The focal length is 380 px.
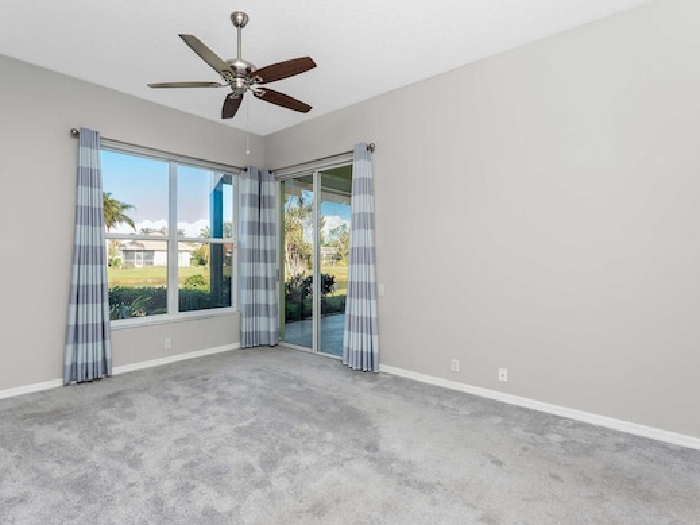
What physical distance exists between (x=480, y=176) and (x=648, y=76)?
135 centimetres

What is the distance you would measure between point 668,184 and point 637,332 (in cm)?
108

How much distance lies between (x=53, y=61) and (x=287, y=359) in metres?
3.89

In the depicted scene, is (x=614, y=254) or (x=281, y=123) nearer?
(x=614, y=254)

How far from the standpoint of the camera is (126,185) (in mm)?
4421

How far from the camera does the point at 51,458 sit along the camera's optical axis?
8.00ft

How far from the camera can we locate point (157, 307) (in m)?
4.72

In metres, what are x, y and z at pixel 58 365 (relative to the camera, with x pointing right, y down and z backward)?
(-2.92, 1.02, -3.80)

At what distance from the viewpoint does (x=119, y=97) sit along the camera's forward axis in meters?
4.18

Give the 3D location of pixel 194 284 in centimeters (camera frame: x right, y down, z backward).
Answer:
(-207, 29, -507)

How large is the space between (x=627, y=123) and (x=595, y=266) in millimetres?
1085

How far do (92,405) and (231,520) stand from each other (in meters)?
2.18

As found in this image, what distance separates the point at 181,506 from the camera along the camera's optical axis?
1.98 m

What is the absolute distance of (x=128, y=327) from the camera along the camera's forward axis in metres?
4.32

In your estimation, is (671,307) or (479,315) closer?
(671,307)

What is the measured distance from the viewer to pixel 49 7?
110 inches

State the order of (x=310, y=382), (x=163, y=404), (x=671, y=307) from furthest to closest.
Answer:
1. (x=310, y=382)
2. (x=163, y=404)
3. (x=671, y=307)

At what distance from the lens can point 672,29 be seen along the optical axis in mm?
2654

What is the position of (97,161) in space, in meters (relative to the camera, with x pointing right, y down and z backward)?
(-2.63, -1.06, -3.94)

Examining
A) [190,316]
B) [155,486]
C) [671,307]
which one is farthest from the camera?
[190,316]

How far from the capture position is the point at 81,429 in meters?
2.84

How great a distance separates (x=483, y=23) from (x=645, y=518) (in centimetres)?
335

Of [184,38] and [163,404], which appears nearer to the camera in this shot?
[184,38]
